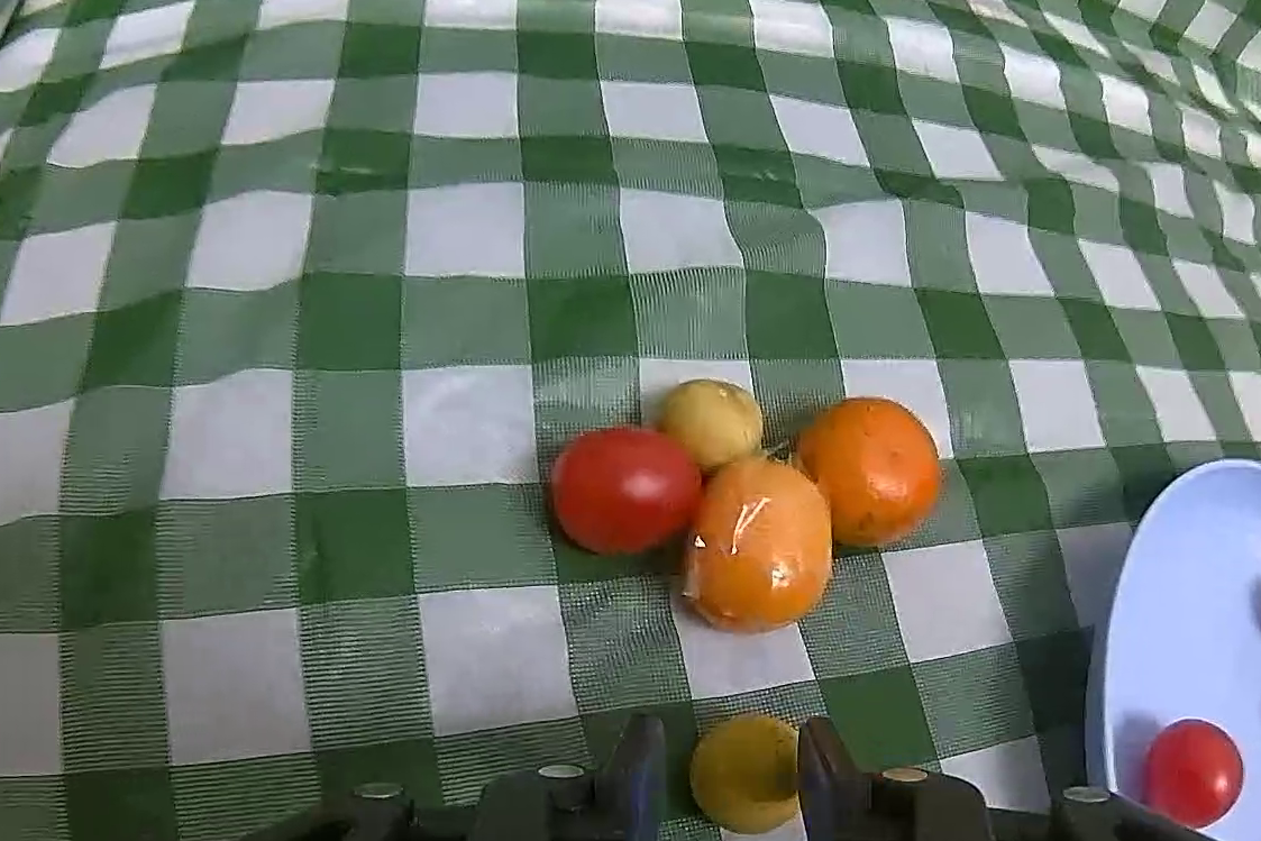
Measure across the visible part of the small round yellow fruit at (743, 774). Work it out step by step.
Real size ≈ 2.6 cm
Edges: (743, 714), (743, 834)
Apparent size = 834 − 714 = 120 px
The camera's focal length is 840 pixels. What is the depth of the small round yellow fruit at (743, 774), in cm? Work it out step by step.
Distance = focal length × real size / apparent size = 840 × 2.6 / 120 = 18.2 cm
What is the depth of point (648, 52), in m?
0.26
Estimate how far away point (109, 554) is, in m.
0.15
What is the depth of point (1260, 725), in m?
0.24
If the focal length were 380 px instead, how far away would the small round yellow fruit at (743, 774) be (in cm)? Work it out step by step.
Distance = focal length × real size / apparent size = 380 × 2.6 / 120 = 8.2 cm
